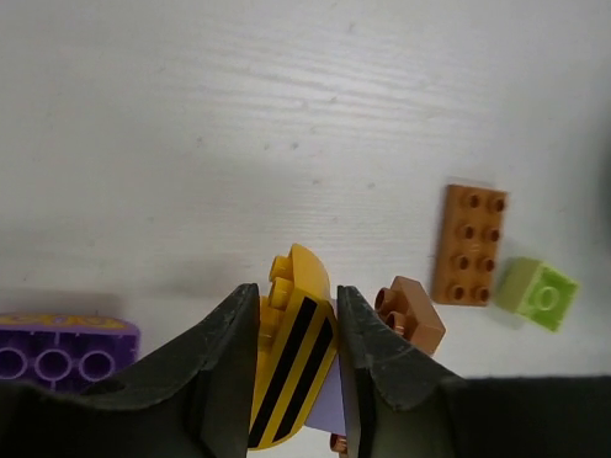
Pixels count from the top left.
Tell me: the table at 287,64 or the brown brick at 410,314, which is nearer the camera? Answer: The brown brick
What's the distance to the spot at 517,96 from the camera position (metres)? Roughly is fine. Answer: 0.26 m
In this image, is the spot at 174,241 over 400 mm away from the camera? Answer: Nope
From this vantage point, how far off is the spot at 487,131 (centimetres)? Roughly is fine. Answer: 26 cm
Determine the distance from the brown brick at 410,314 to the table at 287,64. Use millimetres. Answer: 131 mm
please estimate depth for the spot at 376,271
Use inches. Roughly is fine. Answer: 10 in
